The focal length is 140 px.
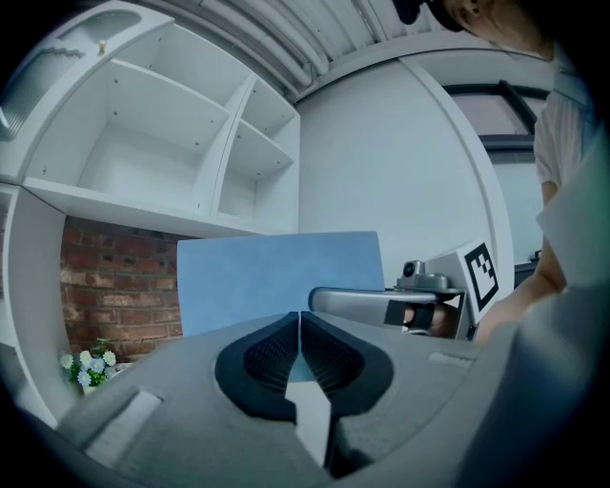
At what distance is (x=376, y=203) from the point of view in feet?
2.187

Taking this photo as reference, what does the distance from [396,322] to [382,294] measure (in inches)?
0.96

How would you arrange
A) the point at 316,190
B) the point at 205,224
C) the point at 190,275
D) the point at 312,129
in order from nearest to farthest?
the point at 190,275
the point at 205,224
the point at 316,190
the point at 312,129

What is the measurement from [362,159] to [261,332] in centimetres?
91.1

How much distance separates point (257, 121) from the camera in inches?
23.51

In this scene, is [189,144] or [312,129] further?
[312,129]

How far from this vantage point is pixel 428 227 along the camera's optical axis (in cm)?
51.6

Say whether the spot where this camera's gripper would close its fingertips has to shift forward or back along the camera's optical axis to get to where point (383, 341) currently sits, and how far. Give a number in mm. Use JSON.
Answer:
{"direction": "back", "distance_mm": 50}

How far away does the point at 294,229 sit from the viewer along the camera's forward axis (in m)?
0.510

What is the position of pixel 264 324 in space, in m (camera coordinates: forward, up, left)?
(0.084, -0.053, 0.026)

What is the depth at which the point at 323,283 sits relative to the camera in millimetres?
126

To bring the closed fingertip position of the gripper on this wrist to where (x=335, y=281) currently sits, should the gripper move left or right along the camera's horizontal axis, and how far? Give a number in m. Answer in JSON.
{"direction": "right", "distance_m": 0.021}

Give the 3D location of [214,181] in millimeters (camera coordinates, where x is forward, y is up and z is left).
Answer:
(282, 138, 202)

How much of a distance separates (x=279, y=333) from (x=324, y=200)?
836mm

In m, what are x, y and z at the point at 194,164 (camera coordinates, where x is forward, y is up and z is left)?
(0.423, 0.291, 0.408)

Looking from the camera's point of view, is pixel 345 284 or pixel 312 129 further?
pixel 312 129

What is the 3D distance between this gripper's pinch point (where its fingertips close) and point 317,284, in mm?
22

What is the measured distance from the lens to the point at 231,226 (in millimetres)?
311

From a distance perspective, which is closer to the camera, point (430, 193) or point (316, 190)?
point (430, 193)

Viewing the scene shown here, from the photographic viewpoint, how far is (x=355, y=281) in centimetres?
12.7

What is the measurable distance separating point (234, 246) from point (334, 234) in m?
0.096

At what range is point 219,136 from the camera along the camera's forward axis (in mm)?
315

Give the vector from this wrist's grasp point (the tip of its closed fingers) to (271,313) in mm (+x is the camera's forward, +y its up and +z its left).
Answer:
(9, -10, 37)

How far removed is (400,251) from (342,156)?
2.122 ft

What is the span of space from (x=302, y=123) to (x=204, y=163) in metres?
1.113

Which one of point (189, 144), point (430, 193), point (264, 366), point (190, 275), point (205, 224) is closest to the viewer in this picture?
point (264, 366)

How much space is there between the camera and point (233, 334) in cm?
6.7
